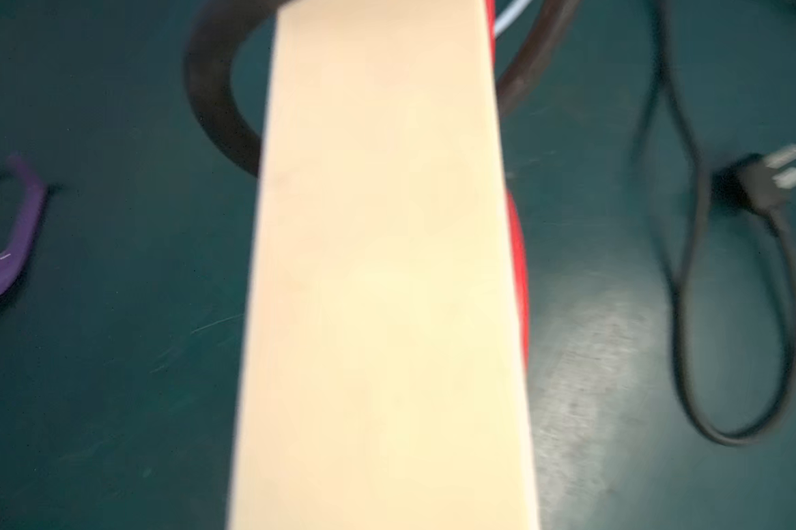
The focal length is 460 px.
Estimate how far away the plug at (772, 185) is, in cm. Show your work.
True span: about 3.5 cm
Edge pixels: (755, 154), (783, 204)
Apparent span = sqrt((783 - 755)^2 + (204 - 154)^2) = 57 px
Distance from the camera = focal length * true span / apparent span = 460 * 3.5 / 57 = 28.2 cm
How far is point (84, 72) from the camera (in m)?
0.271
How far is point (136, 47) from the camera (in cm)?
27.6
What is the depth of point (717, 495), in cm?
29.4
